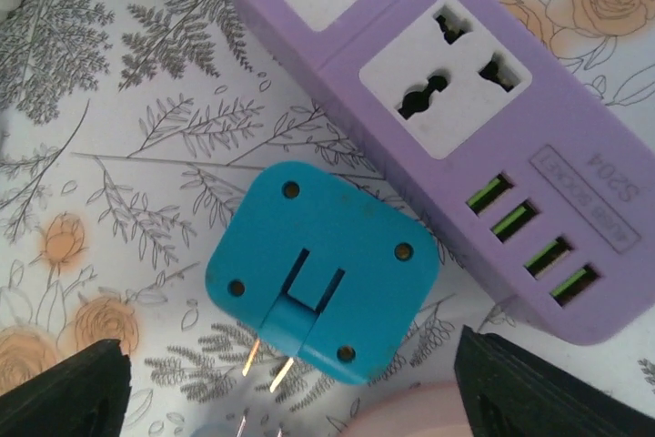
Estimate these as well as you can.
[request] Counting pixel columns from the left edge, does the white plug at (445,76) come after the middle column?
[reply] yes
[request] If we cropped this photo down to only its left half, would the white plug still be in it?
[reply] no
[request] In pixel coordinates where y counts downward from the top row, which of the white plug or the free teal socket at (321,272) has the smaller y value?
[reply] the white plug
